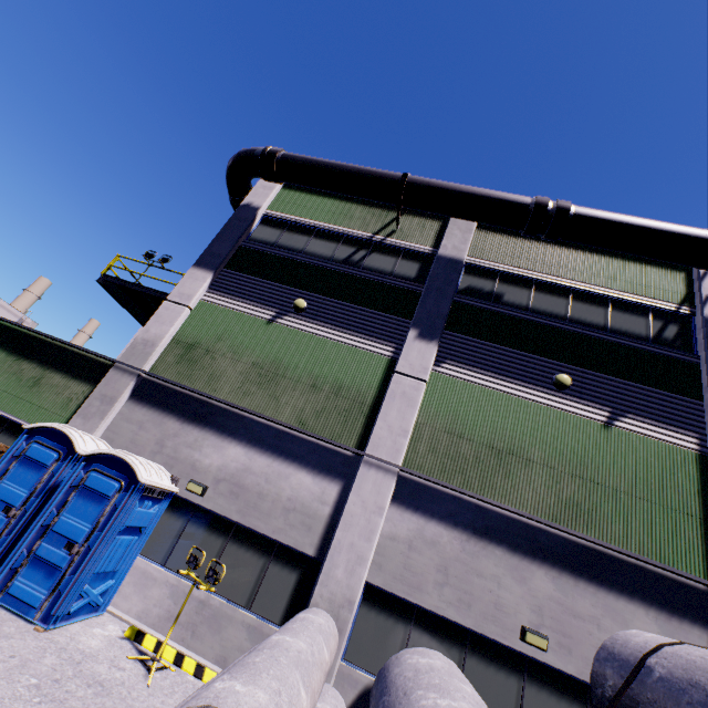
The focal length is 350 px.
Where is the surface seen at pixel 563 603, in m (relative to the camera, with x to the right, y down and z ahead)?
(4.43, 5.27, 7.48)

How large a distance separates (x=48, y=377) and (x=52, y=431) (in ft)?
13.3

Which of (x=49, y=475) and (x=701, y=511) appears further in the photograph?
(x=701, y=511)

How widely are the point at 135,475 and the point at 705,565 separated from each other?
12.3m

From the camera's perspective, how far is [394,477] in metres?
8.69

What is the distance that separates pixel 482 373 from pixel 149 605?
9.90 metres

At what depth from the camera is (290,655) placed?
4246 mm

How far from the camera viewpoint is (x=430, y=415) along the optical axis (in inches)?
379

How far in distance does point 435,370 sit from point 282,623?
7.14 m

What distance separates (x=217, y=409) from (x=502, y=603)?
8339 millimetres

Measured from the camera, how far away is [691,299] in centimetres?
1102

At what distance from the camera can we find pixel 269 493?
8.85 metres

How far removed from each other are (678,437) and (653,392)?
1.26 metres

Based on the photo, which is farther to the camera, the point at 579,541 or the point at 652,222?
the point at 652,222

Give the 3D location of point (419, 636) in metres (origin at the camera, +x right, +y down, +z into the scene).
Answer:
(1.38, 5.93, 7.43)

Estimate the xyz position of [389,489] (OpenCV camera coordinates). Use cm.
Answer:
(87, 327, 855)

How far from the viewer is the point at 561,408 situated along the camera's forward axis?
953 centimetres

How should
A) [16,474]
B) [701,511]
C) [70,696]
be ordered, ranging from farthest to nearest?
[701,511]
[16,474]
[70,696]

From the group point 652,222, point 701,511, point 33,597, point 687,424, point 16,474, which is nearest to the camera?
point 33,597

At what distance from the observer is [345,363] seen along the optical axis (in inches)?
415

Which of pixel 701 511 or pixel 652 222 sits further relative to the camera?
pixel 652 222

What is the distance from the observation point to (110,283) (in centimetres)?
1303

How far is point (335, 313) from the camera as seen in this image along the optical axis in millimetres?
11453
